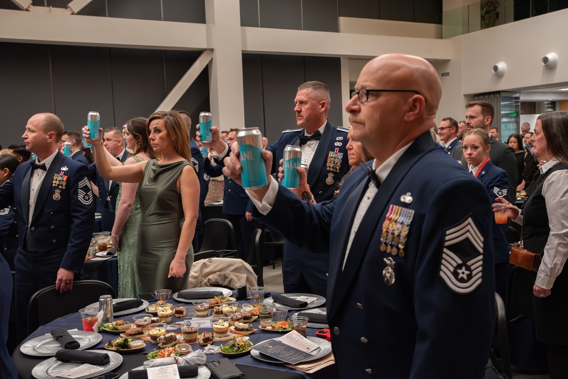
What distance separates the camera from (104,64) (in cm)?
1046

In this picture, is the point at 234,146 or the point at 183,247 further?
the point at 183,247

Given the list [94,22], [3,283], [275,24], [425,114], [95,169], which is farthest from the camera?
[275,24]

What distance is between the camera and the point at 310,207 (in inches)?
68.7

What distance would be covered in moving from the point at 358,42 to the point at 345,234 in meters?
11.9

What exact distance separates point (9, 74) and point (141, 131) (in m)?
6.76

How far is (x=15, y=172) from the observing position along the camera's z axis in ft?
12.6

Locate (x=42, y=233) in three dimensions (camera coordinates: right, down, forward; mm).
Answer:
(-1686, 308, 3607)

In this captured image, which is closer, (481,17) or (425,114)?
(425,114)

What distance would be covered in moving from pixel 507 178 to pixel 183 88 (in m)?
8.05

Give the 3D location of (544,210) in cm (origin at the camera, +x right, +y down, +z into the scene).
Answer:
(157, 12, 310)

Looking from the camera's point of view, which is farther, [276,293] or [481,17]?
[481,17]

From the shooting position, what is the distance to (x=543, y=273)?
2.98 meters

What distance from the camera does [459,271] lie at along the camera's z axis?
1227 mm

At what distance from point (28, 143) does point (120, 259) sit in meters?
1.07

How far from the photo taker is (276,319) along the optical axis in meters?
2.35

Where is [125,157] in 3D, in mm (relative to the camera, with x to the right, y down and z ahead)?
(-1864, -377, 6055)

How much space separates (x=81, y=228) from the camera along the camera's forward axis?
11.7 feet

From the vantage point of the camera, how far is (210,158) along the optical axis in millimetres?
6113

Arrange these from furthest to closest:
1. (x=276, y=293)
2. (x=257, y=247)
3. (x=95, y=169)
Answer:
1. (x=95, y=169)
2. (x=257, y=247)
3. (x=276, y=293)

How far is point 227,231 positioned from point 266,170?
331 cm

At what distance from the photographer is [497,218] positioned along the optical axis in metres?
3.37

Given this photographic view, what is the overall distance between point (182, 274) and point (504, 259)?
90.7 inches
